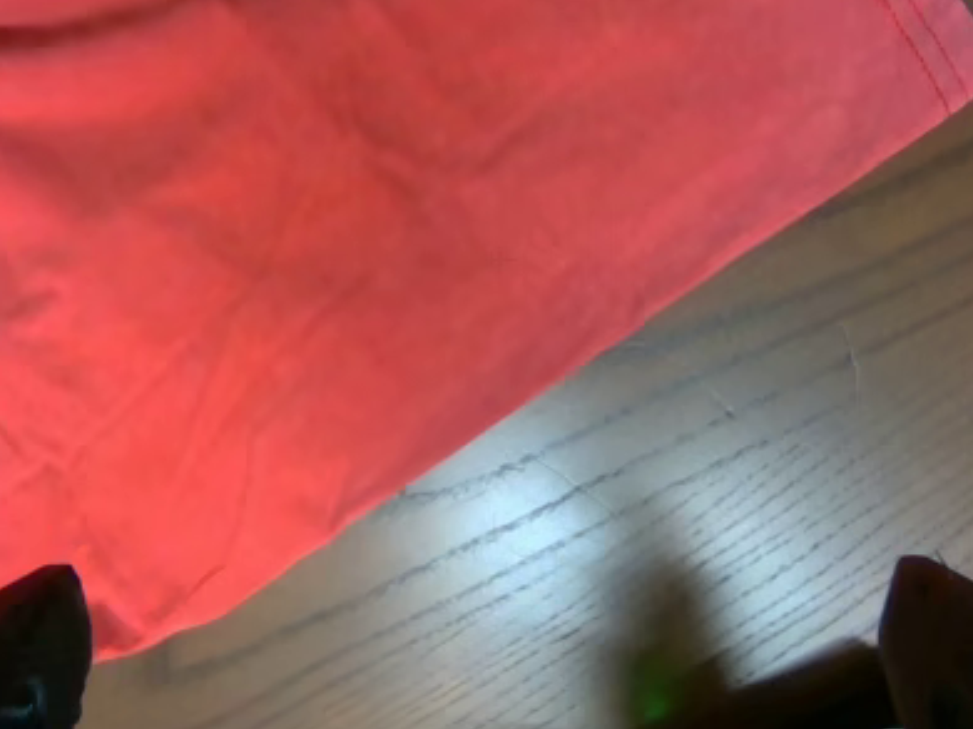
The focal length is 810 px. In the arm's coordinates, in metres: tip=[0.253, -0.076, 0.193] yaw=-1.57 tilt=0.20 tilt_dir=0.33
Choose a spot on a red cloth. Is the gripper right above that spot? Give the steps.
Red cloth: pixel (200, 177)
Spot straight below the gripper: (518, 296)
Error right in the picture ≈ -0.116 m
Error up in the picture ≈ 0.041 m
Picture right, in the arm's axes = (cos(yaw), sin(yaw)) = (cos(-1.57), sin(-1.57)) = (0.001, -1.000)
Picture up, in the arm's axes = (-sin(yaw), cos(yaw)) = (1.000, 0.001)
Move = error right · picture right + error up · picture up = -0.116 · (0.001, -1.000) + 0.041 · (1.000, 0.001) = (0.041, 0.116) m
Target = tip + move = (0.253, -0.076) + (0.041, 0.116) = (0.294, 0.040) m
Length of the move = √(0.041² + 0.116²) = 0.123 m
Lined up (within 0.02 m)? 0.123 ≥ 0.02, so no
